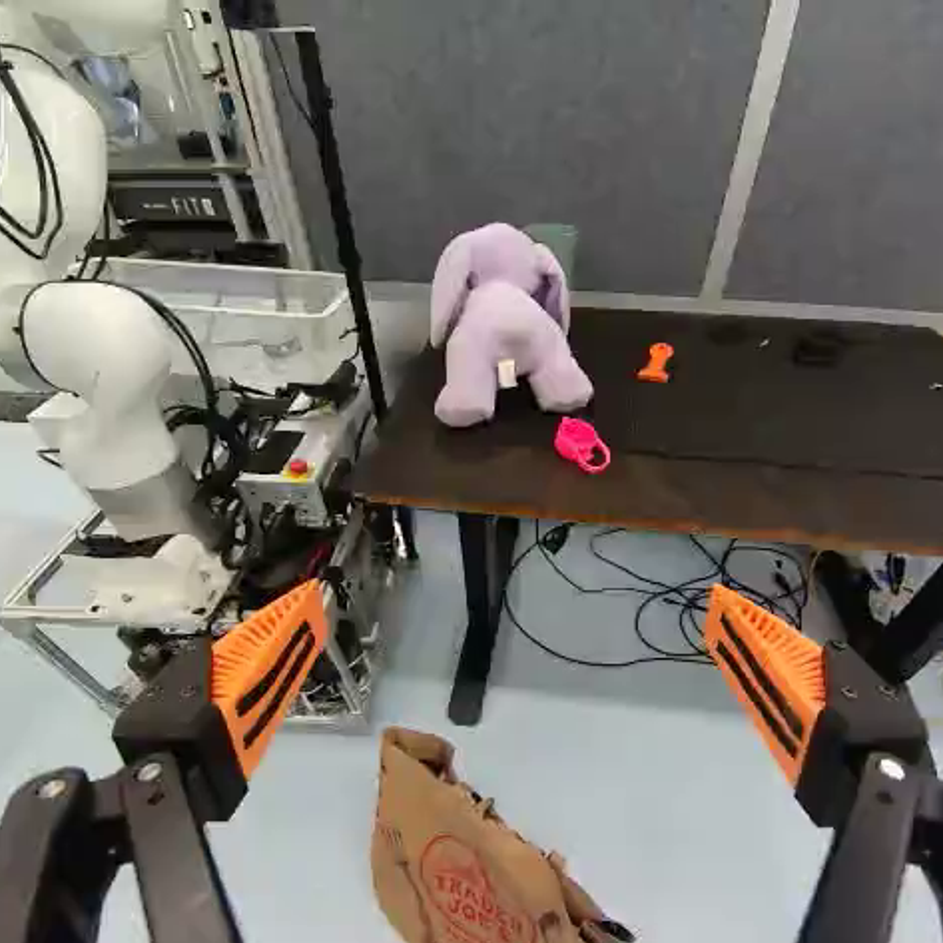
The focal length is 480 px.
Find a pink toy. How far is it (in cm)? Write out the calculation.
Location: (585, 447)
Edge pixels: (557, 428), (609, 461)
Size in pixels = √((609 - 557)² + (461 - 428)²) = 62 px
Physical size ≈ 7.6 cm
Distance = focal length · physical size / size in pixels = 480 · 7.6 / 62 = 58.8 cm
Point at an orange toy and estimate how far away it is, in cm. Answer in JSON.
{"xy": [654, 363], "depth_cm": 76.2}
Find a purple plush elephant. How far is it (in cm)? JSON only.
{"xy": [505, 329], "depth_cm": 59.6}
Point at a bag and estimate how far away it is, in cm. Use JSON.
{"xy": [459, 866], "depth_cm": 63.1}
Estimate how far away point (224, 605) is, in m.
0.67
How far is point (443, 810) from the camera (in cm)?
61.9
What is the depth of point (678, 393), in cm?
71.0
